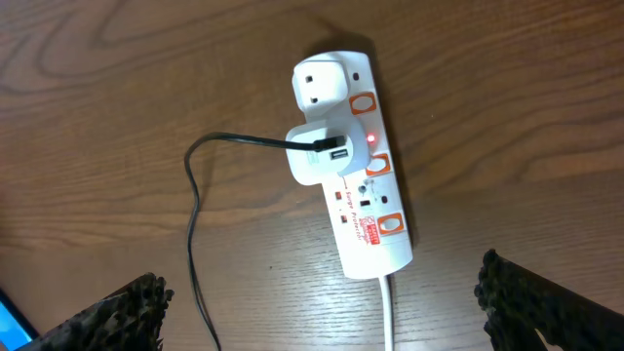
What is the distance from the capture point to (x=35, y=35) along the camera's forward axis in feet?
1.327

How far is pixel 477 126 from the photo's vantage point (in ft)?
0.888

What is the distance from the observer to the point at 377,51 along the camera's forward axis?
0.284 m

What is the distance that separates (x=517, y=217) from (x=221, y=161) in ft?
0.960

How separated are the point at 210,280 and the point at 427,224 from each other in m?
0.259

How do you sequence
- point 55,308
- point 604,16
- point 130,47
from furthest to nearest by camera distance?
point 55,308
point 130,47
point 604,16

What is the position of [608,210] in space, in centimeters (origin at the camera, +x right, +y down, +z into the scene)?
(24.2, 2.9, 25.2)

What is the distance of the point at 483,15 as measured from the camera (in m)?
0.257

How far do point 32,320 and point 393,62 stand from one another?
65.9 cm

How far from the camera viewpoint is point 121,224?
1.352ft

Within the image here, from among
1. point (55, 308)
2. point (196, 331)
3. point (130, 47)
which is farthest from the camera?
point (55, 308)

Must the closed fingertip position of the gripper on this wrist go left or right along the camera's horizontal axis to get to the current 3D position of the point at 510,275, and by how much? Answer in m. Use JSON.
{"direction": "right", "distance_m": 0.050}

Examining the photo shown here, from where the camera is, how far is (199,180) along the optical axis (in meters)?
0.364

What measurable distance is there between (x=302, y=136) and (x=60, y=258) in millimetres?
442

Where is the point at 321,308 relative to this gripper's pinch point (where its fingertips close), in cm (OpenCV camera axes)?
(1.4, 11.1, 24.7)

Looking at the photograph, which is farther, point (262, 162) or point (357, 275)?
point (262, 162)

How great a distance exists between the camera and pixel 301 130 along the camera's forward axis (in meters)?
0.258

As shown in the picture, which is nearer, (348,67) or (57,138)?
(348,67)

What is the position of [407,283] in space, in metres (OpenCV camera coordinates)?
(0.096, 0.107, 0.310)

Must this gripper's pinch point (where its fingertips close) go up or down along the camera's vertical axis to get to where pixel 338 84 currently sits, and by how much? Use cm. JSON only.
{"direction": "up", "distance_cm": 11.1}

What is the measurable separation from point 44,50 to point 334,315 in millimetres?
488

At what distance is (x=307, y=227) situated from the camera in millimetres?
332

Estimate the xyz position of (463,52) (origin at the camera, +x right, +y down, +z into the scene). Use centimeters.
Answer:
(13.1, -10.3, 26.5)

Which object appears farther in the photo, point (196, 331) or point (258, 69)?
point (196, 331)

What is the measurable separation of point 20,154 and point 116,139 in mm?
184

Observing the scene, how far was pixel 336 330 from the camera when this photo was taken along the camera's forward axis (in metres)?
0.340

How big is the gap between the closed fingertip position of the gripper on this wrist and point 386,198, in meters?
0.197
